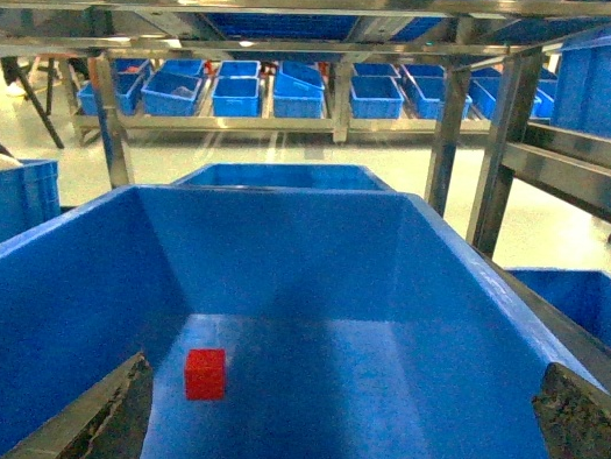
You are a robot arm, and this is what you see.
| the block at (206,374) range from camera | 43.6 cm |
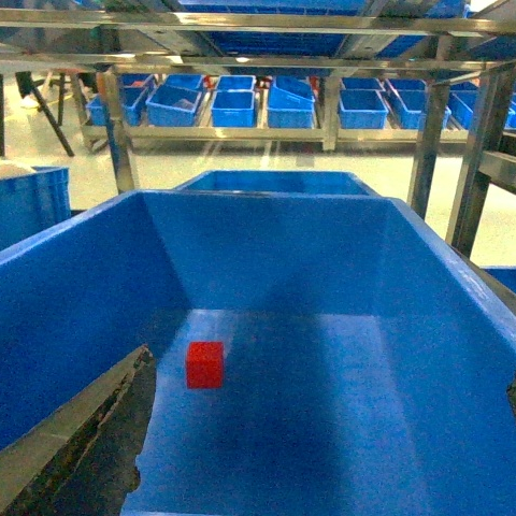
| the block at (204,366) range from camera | 43.5 cm |
